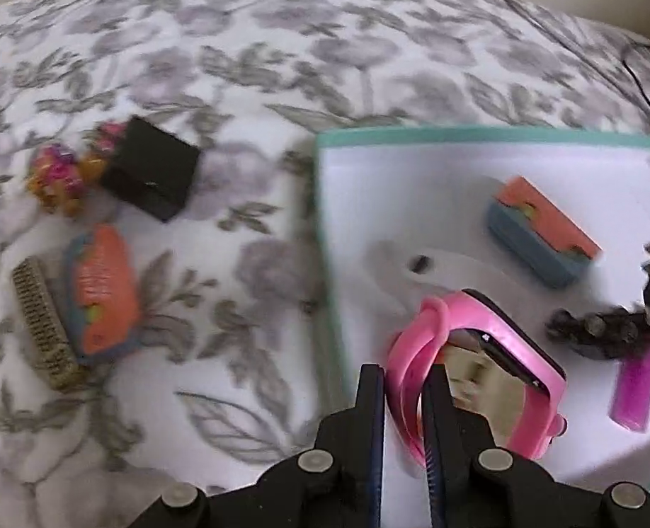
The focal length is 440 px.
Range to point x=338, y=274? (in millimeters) about 226 millimeters
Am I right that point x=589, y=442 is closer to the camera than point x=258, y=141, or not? yes
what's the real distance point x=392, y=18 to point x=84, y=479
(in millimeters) about 405 millimeters
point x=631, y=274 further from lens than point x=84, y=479 yes
